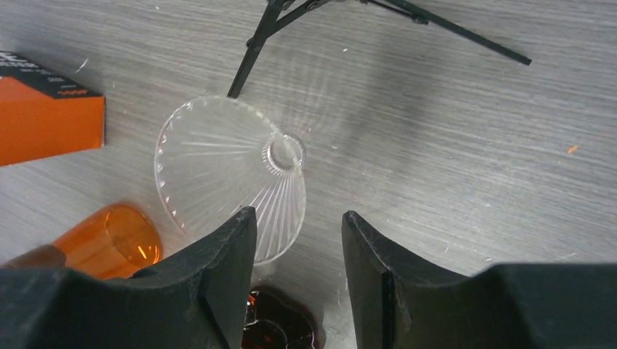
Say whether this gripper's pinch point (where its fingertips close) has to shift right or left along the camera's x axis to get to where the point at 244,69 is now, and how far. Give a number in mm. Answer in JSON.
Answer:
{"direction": "left", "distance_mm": 37}

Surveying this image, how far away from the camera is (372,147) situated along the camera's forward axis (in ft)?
0.698

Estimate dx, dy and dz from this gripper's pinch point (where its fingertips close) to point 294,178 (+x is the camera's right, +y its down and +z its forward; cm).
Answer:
(-0.5, -1.8, 8.6)

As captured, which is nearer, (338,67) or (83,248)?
(338,67)

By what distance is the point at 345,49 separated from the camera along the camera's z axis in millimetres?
199

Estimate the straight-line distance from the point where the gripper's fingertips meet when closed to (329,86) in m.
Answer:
0.103

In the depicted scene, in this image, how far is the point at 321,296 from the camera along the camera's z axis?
27.1 cm

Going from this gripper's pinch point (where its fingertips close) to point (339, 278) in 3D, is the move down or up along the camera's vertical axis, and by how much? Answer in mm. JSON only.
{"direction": "down", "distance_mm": 64}

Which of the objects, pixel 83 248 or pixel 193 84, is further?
pixel 83 248

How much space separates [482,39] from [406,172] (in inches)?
3.41

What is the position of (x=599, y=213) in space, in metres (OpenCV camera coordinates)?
(0.165, 0.019, 0.174)

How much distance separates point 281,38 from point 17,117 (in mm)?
209

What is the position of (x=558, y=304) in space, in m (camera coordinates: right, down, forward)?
(0.026, 0.013, 0.032)

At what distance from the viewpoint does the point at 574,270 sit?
0.112 ft

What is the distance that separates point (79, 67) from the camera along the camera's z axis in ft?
0.976

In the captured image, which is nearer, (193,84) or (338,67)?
(338,67)

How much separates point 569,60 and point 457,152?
0.226 ft

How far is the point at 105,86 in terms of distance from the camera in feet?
0.961

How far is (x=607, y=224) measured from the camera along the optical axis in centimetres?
17.4

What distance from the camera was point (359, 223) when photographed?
0.119 m

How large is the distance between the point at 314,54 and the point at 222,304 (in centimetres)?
17.1

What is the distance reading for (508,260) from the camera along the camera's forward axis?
0.660 feet

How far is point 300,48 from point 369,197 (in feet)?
0.370

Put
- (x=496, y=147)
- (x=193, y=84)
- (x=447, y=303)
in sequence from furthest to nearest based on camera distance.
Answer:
(x=193, y=84) → (x=496, y=147) → (x=447, y=303)

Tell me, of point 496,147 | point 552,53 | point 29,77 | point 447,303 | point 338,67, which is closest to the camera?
point 447,303

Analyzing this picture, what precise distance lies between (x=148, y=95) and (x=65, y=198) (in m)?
0.208

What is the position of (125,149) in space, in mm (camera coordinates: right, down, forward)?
(-177, -29, 309)
